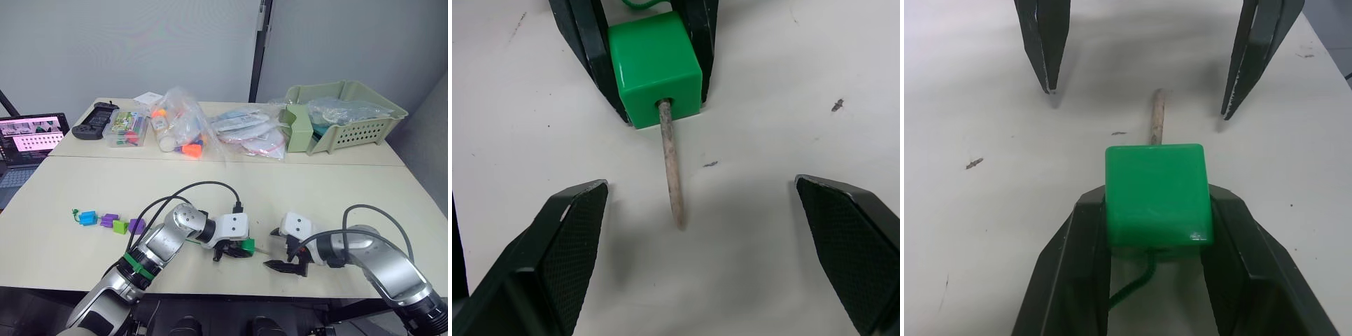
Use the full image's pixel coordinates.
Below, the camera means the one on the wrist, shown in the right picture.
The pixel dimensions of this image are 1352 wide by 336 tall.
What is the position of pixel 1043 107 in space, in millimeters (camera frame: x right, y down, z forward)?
(-38, -27, 124)

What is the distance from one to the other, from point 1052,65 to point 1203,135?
0.223 feet

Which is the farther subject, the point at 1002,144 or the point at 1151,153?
the point at 1002,144

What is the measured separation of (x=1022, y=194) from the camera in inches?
4.10

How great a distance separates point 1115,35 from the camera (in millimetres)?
143

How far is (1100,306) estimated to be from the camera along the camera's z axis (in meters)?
0.063

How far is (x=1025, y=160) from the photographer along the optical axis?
0.111 metres

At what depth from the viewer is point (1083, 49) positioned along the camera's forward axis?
0.139 m

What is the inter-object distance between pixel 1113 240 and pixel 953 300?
0.061 meters

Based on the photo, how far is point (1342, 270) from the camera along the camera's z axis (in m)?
0.085

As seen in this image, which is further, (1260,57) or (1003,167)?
(1003,167)

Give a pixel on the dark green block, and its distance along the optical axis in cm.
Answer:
[1156, 193], 7.4 cm

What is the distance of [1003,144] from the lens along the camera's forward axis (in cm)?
11.6

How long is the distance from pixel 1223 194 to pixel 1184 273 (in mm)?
28

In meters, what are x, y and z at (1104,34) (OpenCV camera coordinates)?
(-0.013, -0.069, 0.144)

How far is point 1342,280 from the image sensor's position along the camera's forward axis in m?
0.083

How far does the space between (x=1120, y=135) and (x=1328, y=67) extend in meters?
0.100
